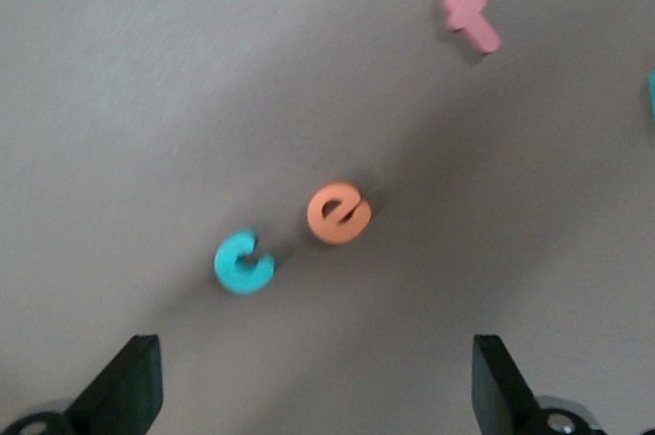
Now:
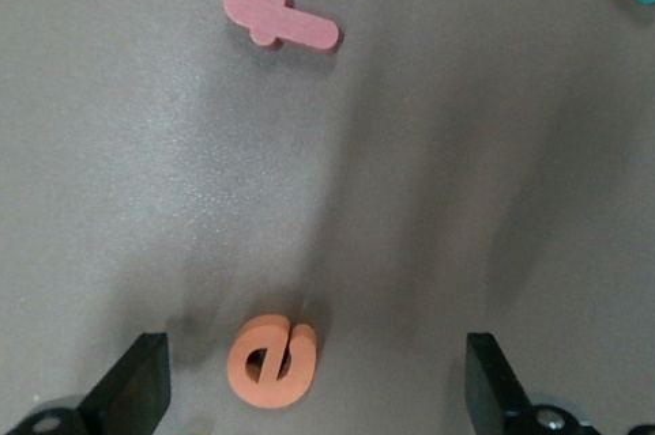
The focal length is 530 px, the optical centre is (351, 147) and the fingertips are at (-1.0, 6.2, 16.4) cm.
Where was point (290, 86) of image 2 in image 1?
[444, 58]
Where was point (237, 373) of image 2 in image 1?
[315, 206]
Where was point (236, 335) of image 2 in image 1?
[327, 184]
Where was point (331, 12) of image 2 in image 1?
[502, 32]
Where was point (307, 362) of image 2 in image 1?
[360, 224]
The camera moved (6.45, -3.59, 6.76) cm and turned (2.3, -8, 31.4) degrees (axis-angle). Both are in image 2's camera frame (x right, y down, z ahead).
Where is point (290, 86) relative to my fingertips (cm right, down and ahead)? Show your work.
Match in image 1: (444, 58)
Lens distortion: small
With the camera's turn undone = (444, 58) rotated by (-2.3, 8, -31.4) degrees = (461, 21)
Shift in x = 461 - 290 = 171 px
Pixels from centre = 461 - 351 = 110 px
Depth = (focal length × move right - pixels from centre × move ahead) / shift = (530 × 6.45 - 110 × 6.76) / 171 = (3418.5 - 743.6) / 171 = 2674.9 / 171 = 15.6 cm
Right of the camera = (x - centre x) × depth / focal length = (290 - 351) × 15.6 / 530 = -1.8 cm
Down from the camera = (y - centre y) × depth / focal length = (86 - 147) × 15.6 / 530 = -1.8 cm
Offset = (right, down, depth) - fingertips = (-1.8, -1.8, 15.6) - (-1.0, 6.2, 16.4) = (-0.8, -8.0, -0.8) cm
Would closing now pinch that exact spot? no
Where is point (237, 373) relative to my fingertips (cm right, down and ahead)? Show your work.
Match in image 1: (315, 206)
Lens distortion: small
With the camera's turn undone = (315, 206) rotated by (-2.3, 8, -31.4) degrees = (428, 217)
Shift in x = 428 - 237 = 191 px
Pixels from centre = 428 - 351 = 77 px
Depth = (focal length × move right - pixels from centre × move ahead) / shift = (530 × 6.45 - 77 × 6.76) / 191 = (3418.5 - 520.52) / 191 = 2897.98 / 191 = 15.2 cm
Right of the camera = (x - centre x) × depth / focal length = (237 - 351) × 15.2 / 530 = -3.3 cm
Down from the camera = (y - centre y) × depth / focal length = (373 - 147) × 15.2 / 530 = 6.5 cm
Offset = (right, down, depth) - fingertips = (-3.3, 6.5, 15.2) - (-1.0, 6.2, 16.4) = (-2.3, 0.3, -1.2) cm
Would closing now pinch that exact spot? maybe
